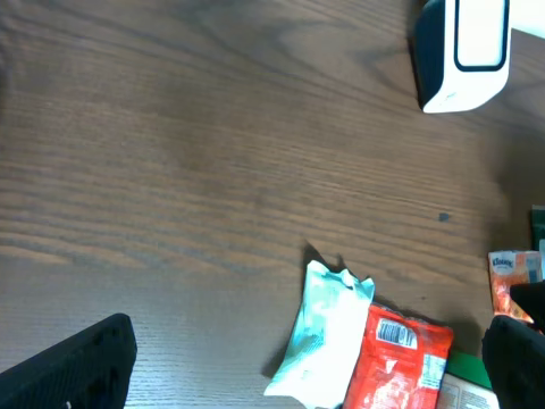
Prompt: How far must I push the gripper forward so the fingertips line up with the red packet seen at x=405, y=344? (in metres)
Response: roughly 0.195 metres

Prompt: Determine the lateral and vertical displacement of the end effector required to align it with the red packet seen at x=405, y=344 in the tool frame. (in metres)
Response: 0.099 metres right and 0.212 metres down

